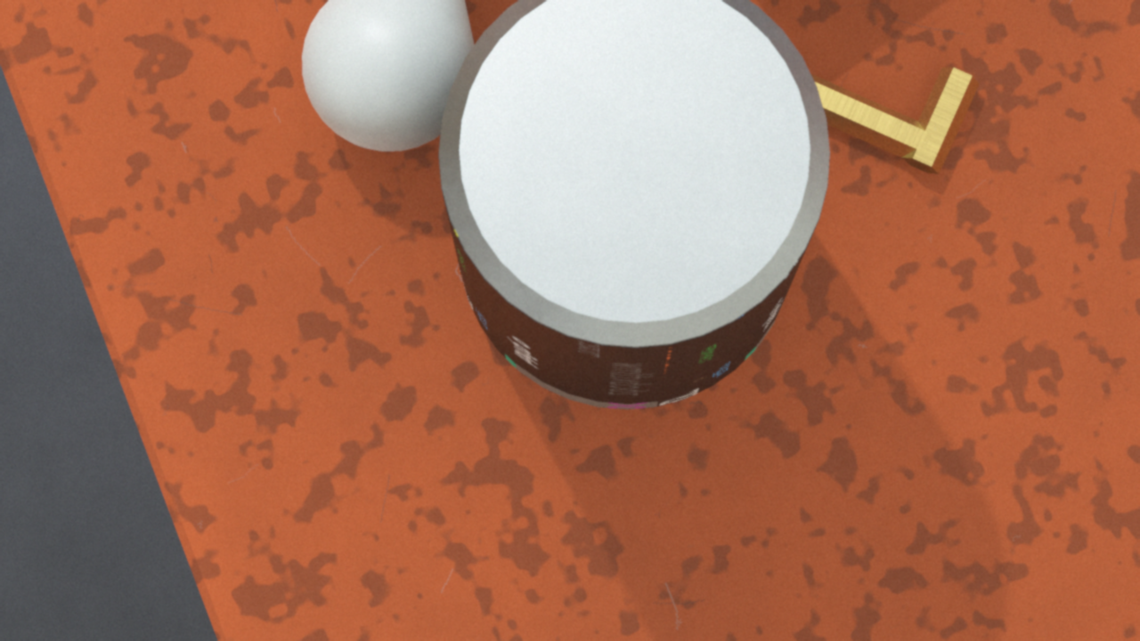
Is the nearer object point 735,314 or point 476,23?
point 735,314

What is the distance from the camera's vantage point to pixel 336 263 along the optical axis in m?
0.714

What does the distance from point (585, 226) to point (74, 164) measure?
0.530ft

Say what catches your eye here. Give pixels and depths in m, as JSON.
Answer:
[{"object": "can", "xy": [631, 190], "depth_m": 0.604}]

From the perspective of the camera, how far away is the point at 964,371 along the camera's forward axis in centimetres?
71.0

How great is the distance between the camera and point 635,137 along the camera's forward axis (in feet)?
1.987

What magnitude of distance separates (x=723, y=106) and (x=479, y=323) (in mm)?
117

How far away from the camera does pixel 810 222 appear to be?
1.989 ft

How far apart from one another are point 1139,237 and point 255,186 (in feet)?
0.645

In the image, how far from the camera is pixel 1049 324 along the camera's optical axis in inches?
28.02

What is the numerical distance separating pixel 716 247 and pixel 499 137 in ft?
0.150

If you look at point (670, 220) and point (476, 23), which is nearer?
point (670, 220)

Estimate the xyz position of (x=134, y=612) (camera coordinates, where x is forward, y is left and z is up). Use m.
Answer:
(1.554, 0.210, -0.141)

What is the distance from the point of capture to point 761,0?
0.722 meters

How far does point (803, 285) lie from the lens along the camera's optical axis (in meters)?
0.713

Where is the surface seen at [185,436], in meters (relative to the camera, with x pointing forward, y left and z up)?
(0.708, 0.085, -0.026)

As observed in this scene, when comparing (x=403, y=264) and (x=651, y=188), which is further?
(x=403, y=264)

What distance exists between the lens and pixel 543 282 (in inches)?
23.69
